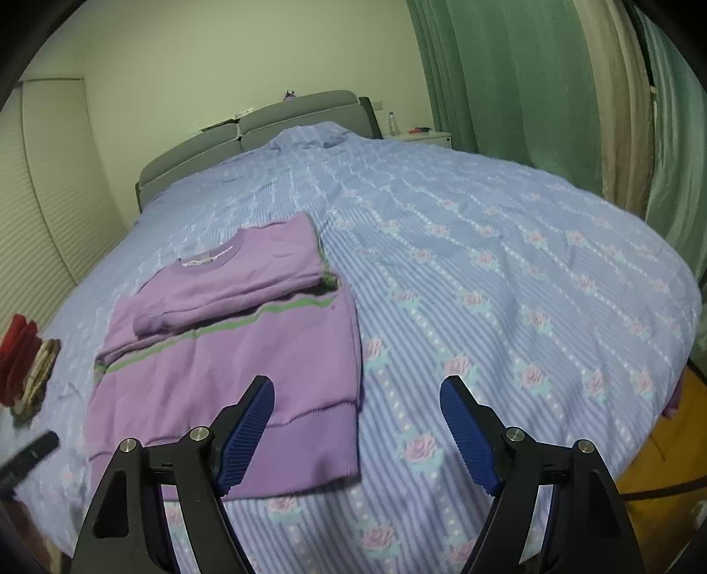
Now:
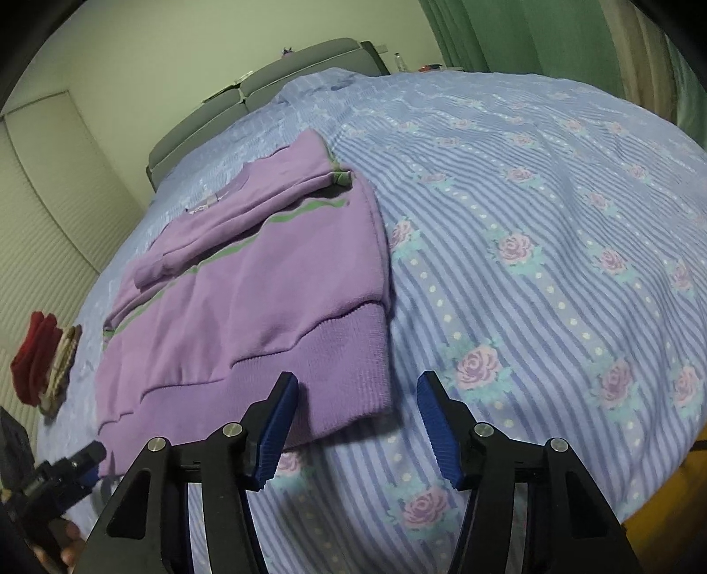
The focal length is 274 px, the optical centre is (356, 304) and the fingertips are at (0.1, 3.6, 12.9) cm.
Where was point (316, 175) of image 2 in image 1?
[308, 275]
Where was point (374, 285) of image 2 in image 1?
[350, 390]
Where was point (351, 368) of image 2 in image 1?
[330, 446]
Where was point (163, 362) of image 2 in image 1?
[173, 419]
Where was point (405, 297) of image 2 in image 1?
[372, 399]
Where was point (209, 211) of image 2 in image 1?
[208, 279]
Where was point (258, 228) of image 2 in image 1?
[254, 310]
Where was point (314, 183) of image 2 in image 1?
[305, 282]
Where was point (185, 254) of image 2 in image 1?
[187, 319]
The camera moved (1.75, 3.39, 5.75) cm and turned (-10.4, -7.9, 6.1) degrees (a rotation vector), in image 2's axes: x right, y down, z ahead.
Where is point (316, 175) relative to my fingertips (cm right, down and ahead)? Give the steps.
Same point in image 1: (308, 275)
Lens distortion: too large to triangulate
Estimated depth ≈ 21.9 cm
Right of the camera ≈ -3.5 cm
Down from the camera ≈ -11.3 cm
From the fingertips = (right, down, depth) - fingertips = (-3.5, -11.3, 21.9) - (0.1, 3.6, 12.9) = (-3.6, -14.9, 9.0) cm
Between the fingers? no
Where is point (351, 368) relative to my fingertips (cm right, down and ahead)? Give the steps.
Same point in image 1: (330, 446)
Lens distortion: significant, but it mostly cancels in the depth
Corrected for the turn = (330, 446) rotated by (10.4, 7.9, -6.1) degrees = (380, 388)
Shift in x = 380 - 351 = 29 px
Pixels from centre = 380 - 356 = 24 px
Depth = (focal length * move right - pixels from centre * move ahead) / shift = (274 * 1.75 - 24 * 5.75) / 29 = (479.5 - 138) / 29 = 341.5 / 29 = 11.8 cm
Right of the camera = (x - centre x) * depth / focal length = (351 - 356) * 11.8 / 274 = -0.2 cm
Down from the camera = (y - centre y) * depth / focal length = (368 - 304) * 11.8 / 274 = 2.8 cm
From the fingertips = (right, down, depth) - fingertips = (-0.2, 2.8, 11.8) - (0.1, 3.6, 12.9) = (-0.3, -0.8, -1.1) cm
Between the fingers? maybe
